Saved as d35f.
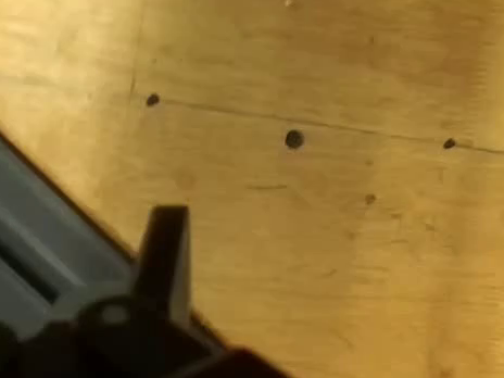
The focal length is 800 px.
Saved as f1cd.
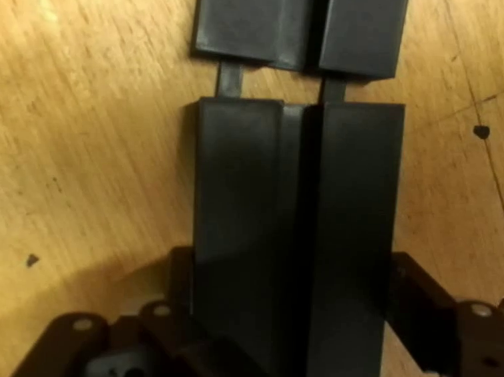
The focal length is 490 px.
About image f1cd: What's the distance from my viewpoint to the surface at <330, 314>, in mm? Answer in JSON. {"result_mm": 157}
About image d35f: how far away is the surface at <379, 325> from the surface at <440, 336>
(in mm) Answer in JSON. {"result_mm": 34}
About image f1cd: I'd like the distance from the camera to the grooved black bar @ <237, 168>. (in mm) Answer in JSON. {"result_mm": 145}
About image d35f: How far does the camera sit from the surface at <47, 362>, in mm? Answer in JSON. {"result_mm": 114}
